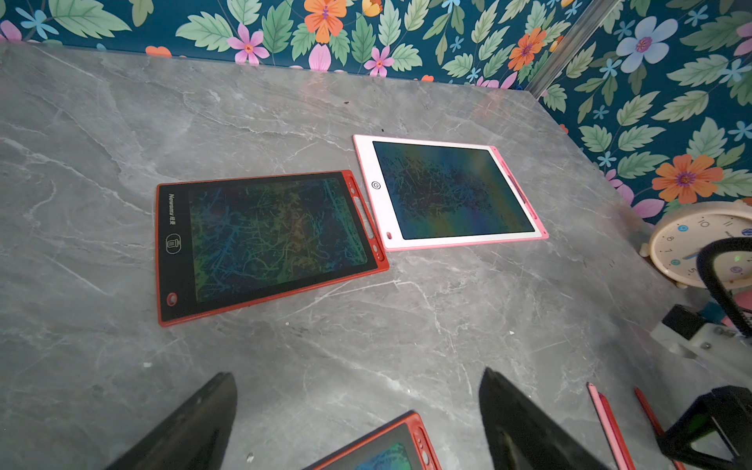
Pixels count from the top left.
- the pink stylus @ [591, 387] vertical misalignment, end effector frame: 19cm down.
- fingertips → the red-framed tablet @ [257, 240]: 22cm.
- required lateral move for the pink stylus @ [591, 387]: Right.
- the pink stylus @ [591, 387] depth: 30cm.
